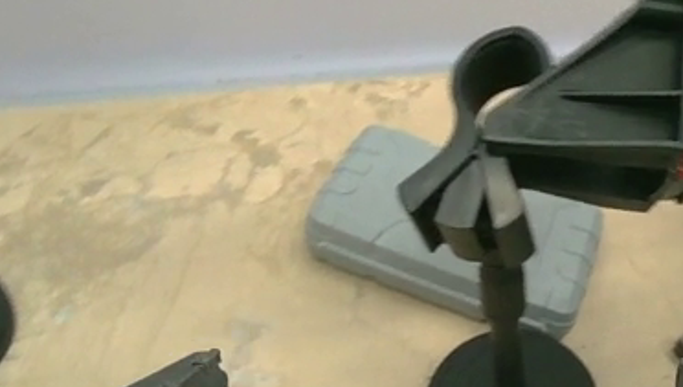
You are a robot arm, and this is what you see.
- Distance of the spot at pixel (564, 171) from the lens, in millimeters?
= 320
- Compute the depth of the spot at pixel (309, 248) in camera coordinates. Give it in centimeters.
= 58.2
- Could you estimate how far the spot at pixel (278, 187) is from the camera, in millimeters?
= 626
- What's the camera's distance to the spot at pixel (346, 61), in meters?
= 0.751
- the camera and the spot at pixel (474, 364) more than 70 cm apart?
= No
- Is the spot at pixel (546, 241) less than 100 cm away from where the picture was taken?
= Yes
